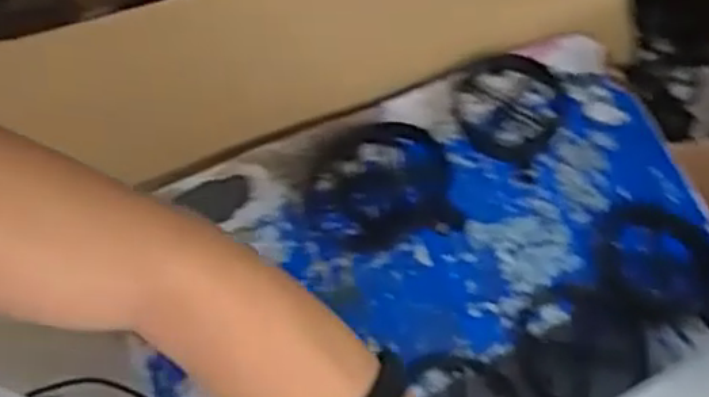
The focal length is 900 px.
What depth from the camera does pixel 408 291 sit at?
75.6 cm

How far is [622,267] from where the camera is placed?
2.442 feet

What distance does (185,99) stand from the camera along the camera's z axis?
0.856m

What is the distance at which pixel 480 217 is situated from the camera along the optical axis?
0.786m

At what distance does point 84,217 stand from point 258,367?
0.375ft

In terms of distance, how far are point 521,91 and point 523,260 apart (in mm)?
166

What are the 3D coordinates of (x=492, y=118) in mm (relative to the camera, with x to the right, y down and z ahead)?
(127, -74, 827)

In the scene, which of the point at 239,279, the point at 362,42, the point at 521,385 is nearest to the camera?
the point at 239,279

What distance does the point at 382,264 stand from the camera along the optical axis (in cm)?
76.4

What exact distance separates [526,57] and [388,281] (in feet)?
0.856

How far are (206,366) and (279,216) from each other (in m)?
0.350

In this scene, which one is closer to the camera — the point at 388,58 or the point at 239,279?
the point at 239,279

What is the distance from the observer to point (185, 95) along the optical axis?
2.805ft

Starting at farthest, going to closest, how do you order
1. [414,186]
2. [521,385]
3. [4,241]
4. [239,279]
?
[414,186]
[521,385]
[239,279]
[4,241]

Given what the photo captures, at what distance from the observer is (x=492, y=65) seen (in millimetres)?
852

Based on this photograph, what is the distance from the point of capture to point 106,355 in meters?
0.708

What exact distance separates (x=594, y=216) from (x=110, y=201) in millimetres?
500

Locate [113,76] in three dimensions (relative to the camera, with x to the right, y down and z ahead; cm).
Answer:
(-22.2, -11.2, 83.8)

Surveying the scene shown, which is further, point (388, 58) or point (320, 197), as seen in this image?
point (388, 58)

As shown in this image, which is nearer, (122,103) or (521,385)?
(521,385)

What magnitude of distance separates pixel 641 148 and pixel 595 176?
0.051 meters

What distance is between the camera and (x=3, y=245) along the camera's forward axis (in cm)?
34.6

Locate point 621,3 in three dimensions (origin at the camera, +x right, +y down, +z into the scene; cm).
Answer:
(26.5, -19.4, 88.9)
